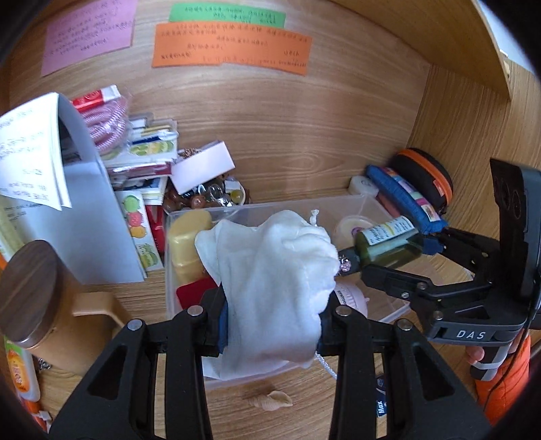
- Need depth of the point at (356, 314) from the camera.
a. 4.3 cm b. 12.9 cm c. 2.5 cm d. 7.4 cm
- d. 7.4 cm
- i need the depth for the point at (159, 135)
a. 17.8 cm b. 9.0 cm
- a. 17.8 cm
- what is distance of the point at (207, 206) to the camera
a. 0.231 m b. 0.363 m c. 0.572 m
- a. 0.231 m
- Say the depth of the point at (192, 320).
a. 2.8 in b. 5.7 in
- a. 2.8 in
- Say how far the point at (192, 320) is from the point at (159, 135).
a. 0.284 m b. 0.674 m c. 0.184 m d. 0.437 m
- c. 0.184 m
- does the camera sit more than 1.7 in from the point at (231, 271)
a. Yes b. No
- a. Yes
